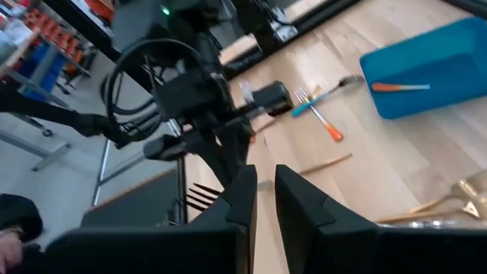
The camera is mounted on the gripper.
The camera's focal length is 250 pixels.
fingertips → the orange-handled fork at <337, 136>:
42.3 centimeters
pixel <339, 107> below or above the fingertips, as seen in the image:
above
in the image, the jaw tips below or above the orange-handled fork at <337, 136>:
below
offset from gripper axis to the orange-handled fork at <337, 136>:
17.7 centimeters to the right, 11.7 centimeters down
